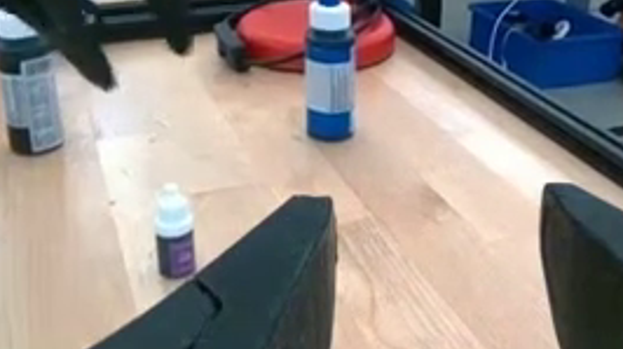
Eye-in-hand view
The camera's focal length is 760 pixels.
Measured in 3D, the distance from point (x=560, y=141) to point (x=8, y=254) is 14.1 inches.
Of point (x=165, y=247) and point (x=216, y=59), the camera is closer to point (x=165, y=247).
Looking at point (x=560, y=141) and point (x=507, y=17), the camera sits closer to point (x=560, y=141).
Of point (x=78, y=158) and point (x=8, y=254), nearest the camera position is point (x=8, y=254).
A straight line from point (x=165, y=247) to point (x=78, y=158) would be 6.1 inches long.
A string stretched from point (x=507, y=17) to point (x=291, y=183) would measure 104.6 inches.
